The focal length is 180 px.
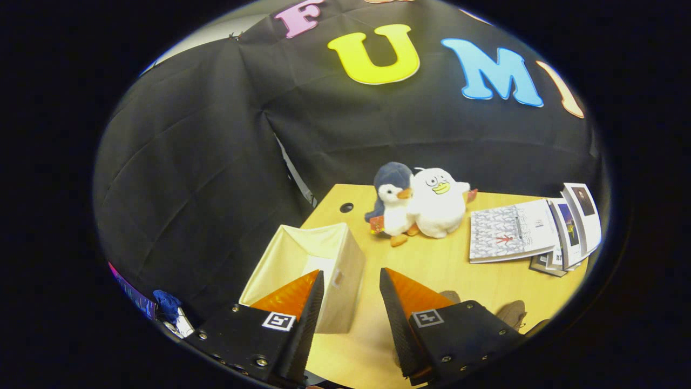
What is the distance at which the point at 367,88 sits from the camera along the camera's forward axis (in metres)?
0.524

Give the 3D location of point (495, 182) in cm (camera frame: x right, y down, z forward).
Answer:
(56.9, -8.6, 51.7)

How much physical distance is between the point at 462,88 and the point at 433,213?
487 millimetres

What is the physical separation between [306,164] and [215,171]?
494 mm

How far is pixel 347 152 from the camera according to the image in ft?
2.519

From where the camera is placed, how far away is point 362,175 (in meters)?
0.814

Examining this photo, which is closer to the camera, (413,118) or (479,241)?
(479,241)

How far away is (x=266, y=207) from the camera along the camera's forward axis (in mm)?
903

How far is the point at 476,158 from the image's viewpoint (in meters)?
0.508

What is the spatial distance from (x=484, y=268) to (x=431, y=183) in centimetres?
28.0

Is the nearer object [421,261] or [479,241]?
[479,241]

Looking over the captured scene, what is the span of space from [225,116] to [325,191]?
0.749 m

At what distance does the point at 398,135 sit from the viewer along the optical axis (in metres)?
0.610

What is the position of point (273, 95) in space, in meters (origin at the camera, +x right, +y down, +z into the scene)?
(-0.392, -0.623, 0.688)

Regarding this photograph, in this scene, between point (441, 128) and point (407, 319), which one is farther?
point (441, 128)

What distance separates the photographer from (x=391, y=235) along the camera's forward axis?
19.70 inches

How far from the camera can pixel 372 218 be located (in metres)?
0.429
